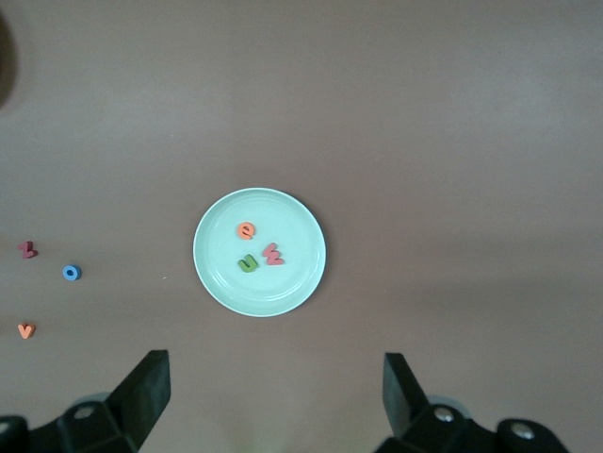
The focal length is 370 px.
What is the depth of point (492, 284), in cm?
55.8
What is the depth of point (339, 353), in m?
0.59
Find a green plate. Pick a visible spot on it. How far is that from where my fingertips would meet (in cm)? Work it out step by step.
Where the fingertips would meet: at (279, 360), depth: about 16.4 cm
Green plate: at (217, 274), depth: about 57.1 cm
Forward = object depth - fingertip depth = 57.1 - 16.4 = 40.7 cm
Right of the fingertips: about -12.5 cm
Down from the fingertips: about 1.2 cm
Distance = sqrt(forward^2 + right^2 + down^2) = sqrt(40.7^2 + (-12.5)^2 + 1.2^2) = 42.6 cm
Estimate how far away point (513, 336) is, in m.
0.57
